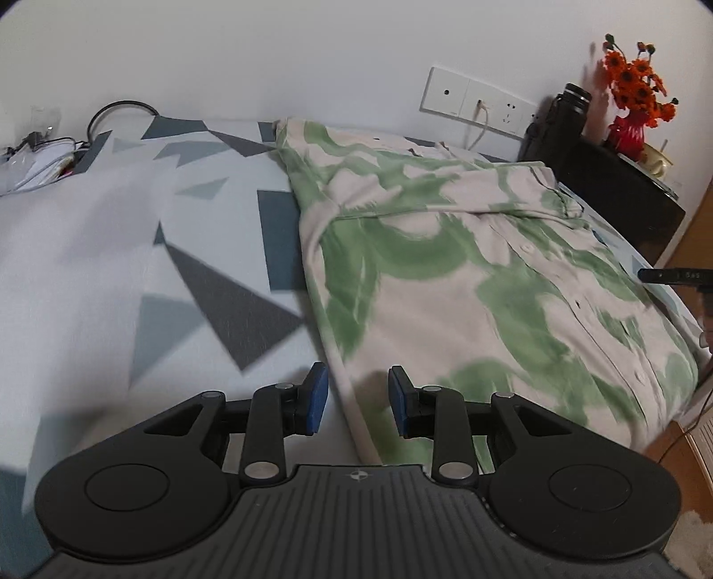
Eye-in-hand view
Which of these two is further from the camera: the surface at (x=228, y=275), the surface at (x=237, y=168)?
Options: the surface at (x=228, y=275) | the surface at (x=237, y=168)
the surface at (x=237, y=168)
What distance is the surface at (x=147, y=370) from the camera at?
Options: 88.6 centimetres | 48.5 centimetres | 26.5 centimetres | 14.5 centimetres
14.5 centimetres
Which is nearer to us in this shot, the surface at (x=110, y=197) or the surface at (x=222, y=130)?
Options: the surface at (x=110, y=197) | the surface at (x=222, y=130)
the surface at (x=110, y=197)
Give me the depth of the surface at (x=189, y=96).
Options: 23.9 centimetres | 42.9 centimetres
42.9 centimetres
